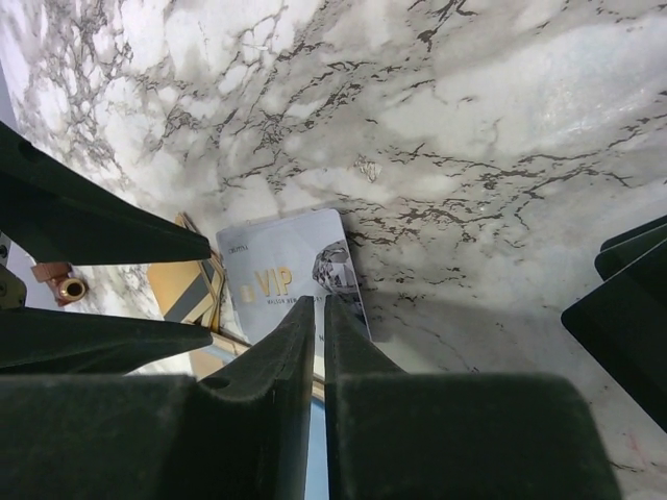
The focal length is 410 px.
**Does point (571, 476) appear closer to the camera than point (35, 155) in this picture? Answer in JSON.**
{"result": true}

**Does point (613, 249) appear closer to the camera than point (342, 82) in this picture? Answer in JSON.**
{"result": true}

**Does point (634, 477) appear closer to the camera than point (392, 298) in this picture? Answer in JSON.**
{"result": true}

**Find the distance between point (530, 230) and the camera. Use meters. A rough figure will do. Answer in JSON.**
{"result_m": 0.10}

